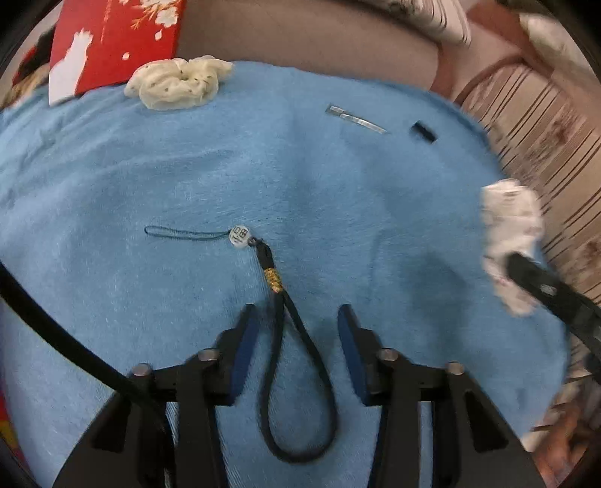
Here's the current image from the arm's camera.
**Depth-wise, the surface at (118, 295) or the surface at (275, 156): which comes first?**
That would be the surface at (118, 295).

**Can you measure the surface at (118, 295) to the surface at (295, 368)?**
They're about 11cm apart.

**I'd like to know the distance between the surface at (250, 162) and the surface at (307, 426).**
Roughly 18cm.

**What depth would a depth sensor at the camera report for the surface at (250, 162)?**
I'd say 16cm.

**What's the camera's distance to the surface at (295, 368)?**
Its depth is about 11cm.

